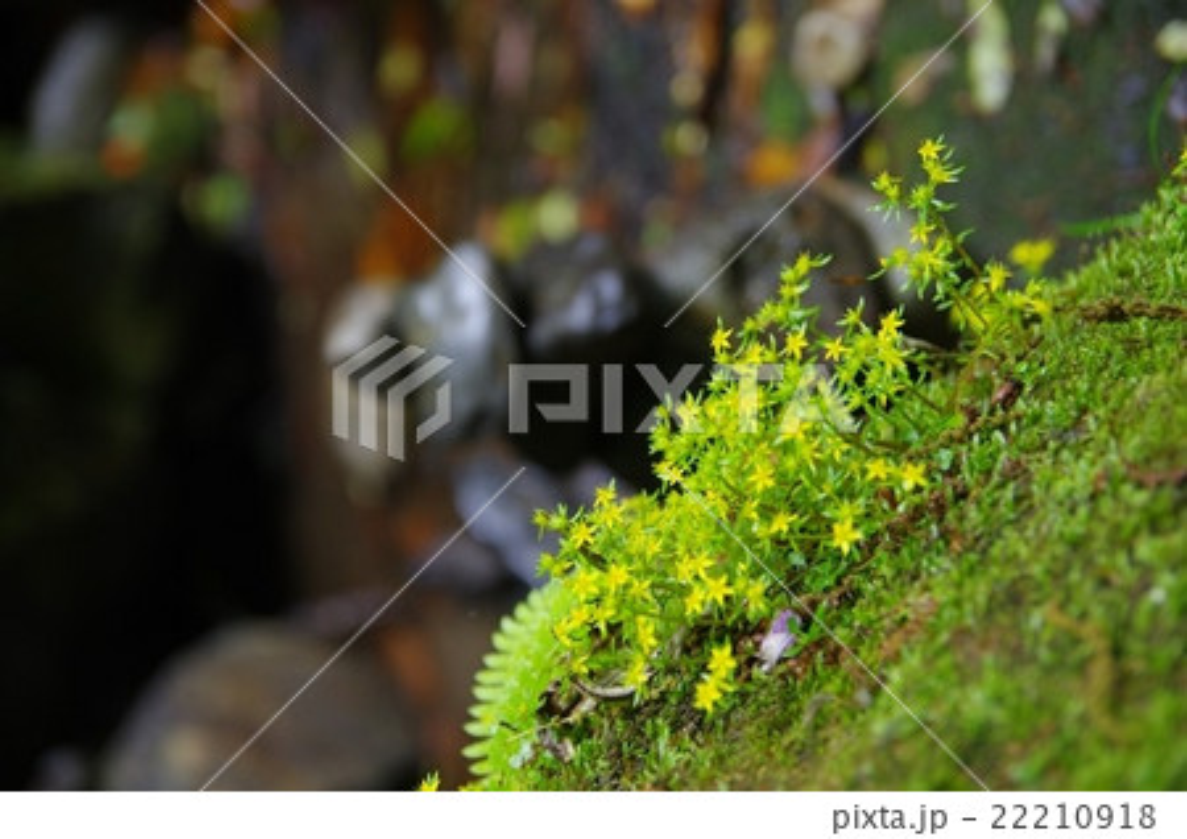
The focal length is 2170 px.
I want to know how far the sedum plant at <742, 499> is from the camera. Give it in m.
0.736

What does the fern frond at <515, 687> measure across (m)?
0.024

